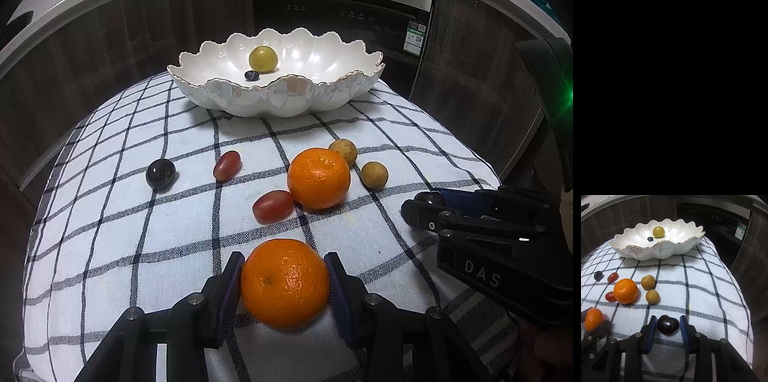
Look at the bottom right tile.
Q1. distance from point x=677, y=333 to point x=609, y=281?
(A) 18.8 centimeters
(B) 30.7 centimeters
(C) 50.0 centimeters
A1. A

Q2. From where this photo was taken, how far away is point x=697, y=245?
(A) 26.8 centimeters
(B) 50.6 centimeters
A2. A

Q3. What is the distance between the camera and point x=689, y=248?
(A) 18.6 centimeters
(B) 8.9 centimeters
(C) 4.3 centimeters
(D) 38.7 centimeters
A3. A

Q4. How far off is point x=672, y=369 from whoever took this picture?
(A) 8.1 centimeters
(B) 5.6 centimeters
A4. A

Q5. how far away is point x=645, y=330 from the camera in this shot
(A) 8.4 centimeters
(B) 15.0 centimeters
A5. A

Q6. 34 centimeters: is point x=609, y=281 farther than that from the camera?
(A) Yes
(B) No
A6. B

Q7. Roughly how far is point x=672, y=369 from point x=697, y=245 in the actual scene?
(A) 156.8 centimeters
(B) 32.4 centimeters
(C) 71.3 centimeters
(D) 344.9 centimeters
A7. B

Q8. how far away is point x=677, y=333 from the camera in this shot
(A) 51.5 centimeters
(B) 5.4 centimeters
(C) 11.4 centimeters
(D) 24.3 centimeters
A8. C

